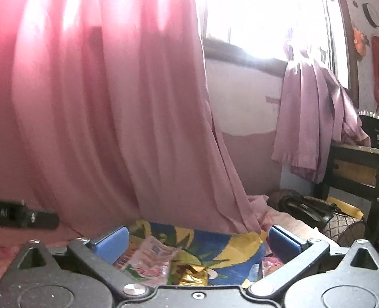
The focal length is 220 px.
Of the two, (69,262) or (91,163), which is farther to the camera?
(91,163)

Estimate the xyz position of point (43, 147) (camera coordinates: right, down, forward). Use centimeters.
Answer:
(-36.3, -2.4, 45.7)

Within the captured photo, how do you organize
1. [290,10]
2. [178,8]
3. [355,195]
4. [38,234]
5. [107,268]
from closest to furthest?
[107,268], [38,234], [178,8], [355,195], [290,10]

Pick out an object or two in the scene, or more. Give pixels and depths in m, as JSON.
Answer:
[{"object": "dark wooden table", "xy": [376, 166], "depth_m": 0.534}, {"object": "black bag", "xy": [306, 206], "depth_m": 0.569}, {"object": "gold packet", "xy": [193, 276], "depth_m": 0.348}]

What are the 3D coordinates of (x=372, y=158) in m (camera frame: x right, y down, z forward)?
(0.621, -0.004, 0.547)

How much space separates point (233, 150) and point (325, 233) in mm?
401

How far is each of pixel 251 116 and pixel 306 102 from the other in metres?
0.22

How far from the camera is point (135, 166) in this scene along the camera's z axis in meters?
0.56

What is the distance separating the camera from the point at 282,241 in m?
0.10

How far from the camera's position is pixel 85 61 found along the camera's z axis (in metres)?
0.52

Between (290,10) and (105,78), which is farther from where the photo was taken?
(290,10)

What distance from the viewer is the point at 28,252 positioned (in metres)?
0.07

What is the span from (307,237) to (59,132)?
0.65 meters

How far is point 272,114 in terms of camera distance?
0.75 meters

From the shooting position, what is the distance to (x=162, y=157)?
0.60 metres

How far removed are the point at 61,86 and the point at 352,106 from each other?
3.069 ft

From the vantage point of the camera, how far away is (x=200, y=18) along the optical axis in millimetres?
657

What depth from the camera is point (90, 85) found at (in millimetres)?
536
